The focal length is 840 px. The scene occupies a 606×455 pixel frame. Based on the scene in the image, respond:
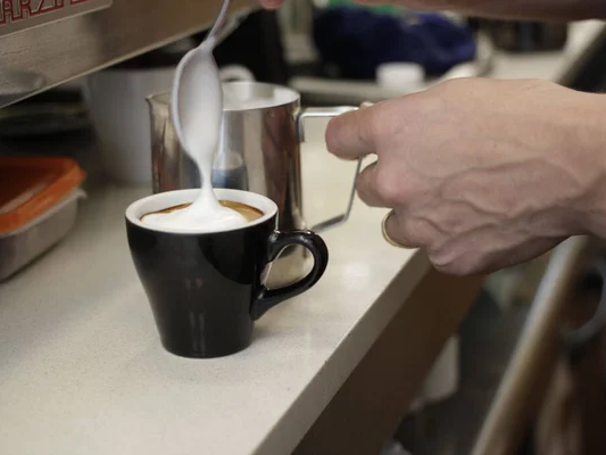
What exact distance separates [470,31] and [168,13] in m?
0.95

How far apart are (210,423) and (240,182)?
0.18 meters

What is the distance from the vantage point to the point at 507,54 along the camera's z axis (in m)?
1.63

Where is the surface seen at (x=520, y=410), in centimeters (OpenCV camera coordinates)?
(28, 24, 109)

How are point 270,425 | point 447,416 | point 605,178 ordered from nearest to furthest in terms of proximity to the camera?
point 270,425
point 605,178
point 447,416

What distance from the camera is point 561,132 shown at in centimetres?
50

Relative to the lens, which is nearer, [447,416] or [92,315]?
[92,315]

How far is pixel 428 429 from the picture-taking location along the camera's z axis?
0.97 m

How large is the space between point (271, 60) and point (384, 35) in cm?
27

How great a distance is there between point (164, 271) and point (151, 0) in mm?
263

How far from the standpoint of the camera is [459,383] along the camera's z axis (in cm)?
105

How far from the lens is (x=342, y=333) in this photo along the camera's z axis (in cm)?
51

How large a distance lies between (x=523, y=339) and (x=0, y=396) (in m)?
0.82

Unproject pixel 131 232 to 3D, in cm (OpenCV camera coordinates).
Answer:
(-10, 0, 47)

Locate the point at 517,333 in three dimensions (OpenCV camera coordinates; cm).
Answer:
(29, 15, 116)

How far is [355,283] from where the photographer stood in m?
0.59

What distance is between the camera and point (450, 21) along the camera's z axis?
1.42 metres

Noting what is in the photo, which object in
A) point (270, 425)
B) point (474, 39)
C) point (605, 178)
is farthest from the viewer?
point (474, 39)

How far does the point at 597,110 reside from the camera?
0.51 metres

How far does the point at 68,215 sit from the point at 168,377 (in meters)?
0.24

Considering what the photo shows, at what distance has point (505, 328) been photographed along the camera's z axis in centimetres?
117

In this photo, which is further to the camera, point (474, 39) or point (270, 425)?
point (474, 39)
